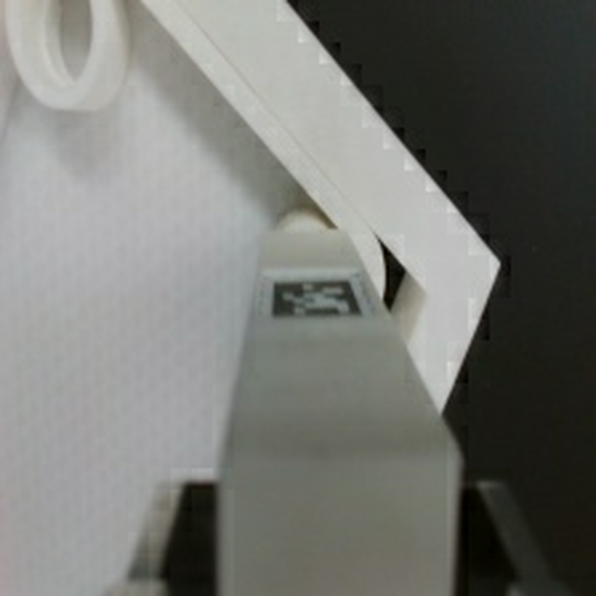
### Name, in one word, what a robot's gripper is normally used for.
Grasping

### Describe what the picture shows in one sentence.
A grey gripper part with a small black-and-white square marker reaches toward a rounded pale object beside the white rim of a white surface, with a white ring at the upper left and a dark area on the right.

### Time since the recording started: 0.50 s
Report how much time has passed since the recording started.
0.50 s have passed since the recording started.

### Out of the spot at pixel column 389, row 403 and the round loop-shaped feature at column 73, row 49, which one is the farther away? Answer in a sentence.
Between the spot at pixel column 389, row 403 and the round loop-shaped feature at column 73, row 49, the more distant from the lens is the round loop-shaped feature at column 73, row 49.

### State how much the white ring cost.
I can't tell the ring's price from the photo.

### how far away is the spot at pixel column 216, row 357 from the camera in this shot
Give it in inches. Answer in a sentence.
The distance between the lens and the spot at pixel column 216, row 357 is 7.3 in.

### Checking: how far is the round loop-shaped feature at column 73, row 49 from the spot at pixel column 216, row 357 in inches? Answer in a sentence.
From the round loop-shaped feature at column 73, row 49 to the spot at pixel column 216, row 357 it is 3.6 in.

